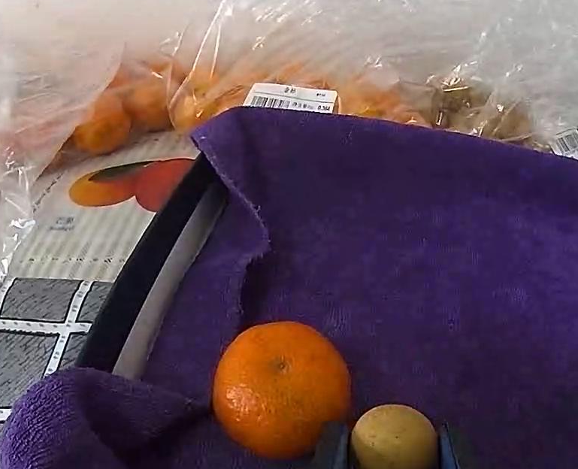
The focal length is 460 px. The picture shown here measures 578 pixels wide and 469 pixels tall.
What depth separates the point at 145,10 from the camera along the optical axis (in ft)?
1.097

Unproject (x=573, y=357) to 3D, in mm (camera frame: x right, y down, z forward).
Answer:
(111, 46, 152)

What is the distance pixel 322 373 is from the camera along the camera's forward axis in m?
0.123

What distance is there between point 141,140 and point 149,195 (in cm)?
7.2

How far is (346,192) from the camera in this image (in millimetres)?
226

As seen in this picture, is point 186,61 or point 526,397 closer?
point 526,397

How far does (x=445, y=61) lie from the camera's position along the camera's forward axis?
290mm

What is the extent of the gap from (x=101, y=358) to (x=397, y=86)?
0.231 meters

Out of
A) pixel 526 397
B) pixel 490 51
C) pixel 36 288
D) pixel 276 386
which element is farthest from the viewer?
pixel 490 51

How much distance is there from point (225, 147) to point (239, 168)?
0.013m

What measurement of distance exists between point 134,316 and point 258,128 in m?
0.116

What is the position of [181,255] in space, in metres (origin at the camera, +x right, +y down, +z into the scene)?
(-0.044, 0.007, 0.185)

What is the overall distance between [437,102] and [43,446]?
0.278 m

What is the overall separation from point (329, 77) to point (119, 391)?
0.715 feet

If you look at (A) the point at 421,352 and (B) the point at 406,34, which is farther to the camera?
(B) the point at 406,34

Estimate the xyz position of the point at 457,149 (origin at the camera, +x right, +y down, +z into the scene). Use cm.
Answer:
(8.2, -4.5, 22.0)

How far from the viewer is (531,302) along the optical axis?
0.175m

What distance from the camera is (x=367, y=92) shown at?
262 mm

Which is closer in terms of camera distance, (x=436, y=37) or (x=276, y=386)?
(x=276, y=386)

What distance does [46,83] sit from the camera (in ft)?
0.800

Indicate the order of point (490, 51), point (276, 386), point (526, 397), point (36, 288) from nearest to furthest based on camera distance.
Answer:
point (276, 386) → point (526, 397) → point (36, 288) → point (490, 51)

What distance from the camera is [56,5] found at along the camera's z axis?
332 mm

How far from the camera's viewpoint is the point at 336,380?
4.90 inches
